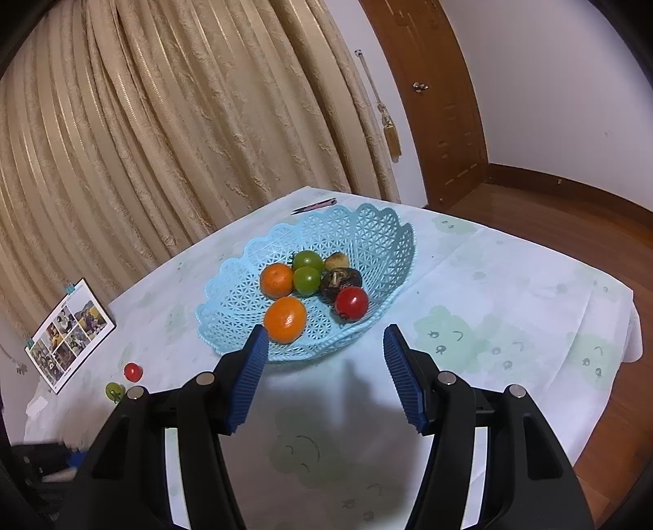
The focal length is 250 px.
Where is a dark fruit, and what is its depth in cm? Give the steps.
Location: (338, 278)
Opposite edges: (320, 292), (358, 271)
Size in the image = sqrt((358 - 320)**2 + (292 - 271)**2) = 43 px
Physical size ~ 4.1 cm
Depth = focal length * physical size / size in the image = 250 * 4.1 / 43 = 23.8 cm
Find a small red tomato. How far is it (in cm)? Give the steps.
Location: (352, 301)
Opposite edges: (335, 300), (368, 305)
Size in the image = sqrt((368 - 335)**2 + (305 - 300)**2) = 33 px
Physical size ~ 2.8 cm
Depth = focal length * physical size / size in the image = 250 * 2.8 / 33 = 21.2 cm
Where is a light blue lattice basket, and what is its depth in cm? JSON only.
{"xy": [379, 245], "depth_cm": 25.3}
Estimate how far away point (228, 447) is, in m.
0.146
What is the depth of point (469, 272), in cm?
20.8
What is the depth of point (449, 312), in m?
0.184
